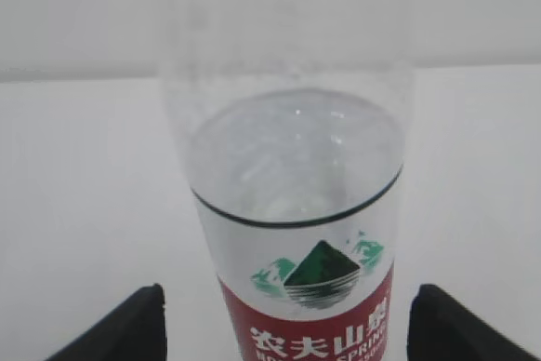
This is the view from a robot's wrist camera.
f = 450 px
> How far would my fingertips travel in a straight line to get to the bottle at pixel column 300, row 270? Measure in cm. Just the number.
1.0
